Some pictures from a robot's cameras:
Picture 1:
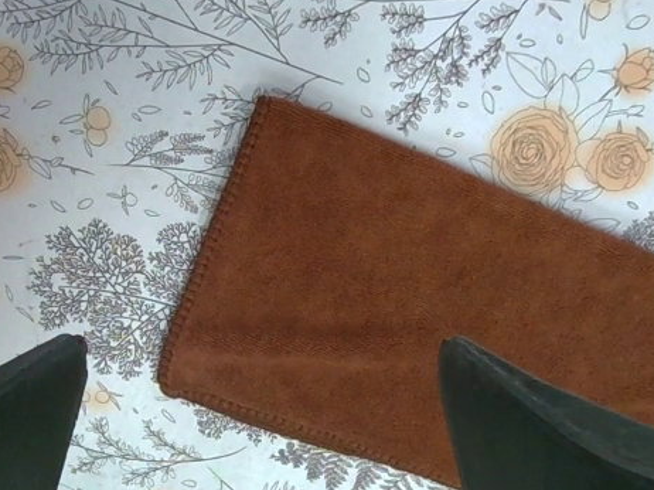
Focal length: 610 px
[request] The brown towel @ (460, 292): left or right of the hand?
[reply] To bring the tool in line with the brown towel @ (460, 292), nudge it right.
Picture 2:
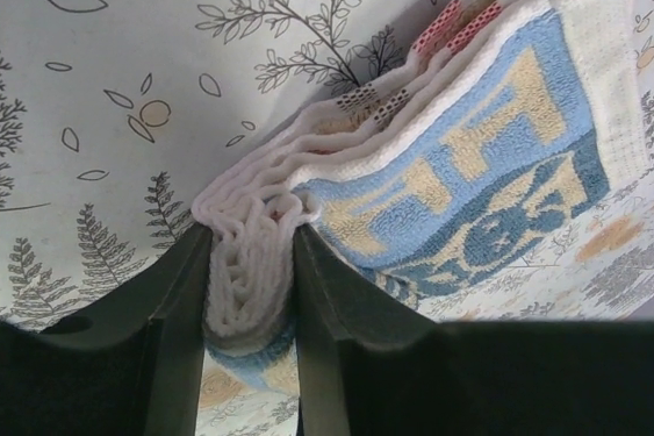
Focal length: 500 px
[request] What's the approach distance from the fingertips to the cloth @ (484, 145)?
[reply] Ignoring sideways offset, the cloth @ (484, 145) is ahead of the fingertips along the tool axis by 0.7 inches.
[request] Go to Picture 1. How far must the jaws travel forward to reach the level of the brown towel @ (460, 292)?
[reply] Depth-wise, along the approach, the brown towel @ (460, 292) lies in front of the fingers by 3.6 inches.
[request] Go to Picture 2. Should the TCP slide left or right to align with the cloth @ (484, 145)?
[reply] For alignment with the cloth @ (484, 145), the direction of travel is right.
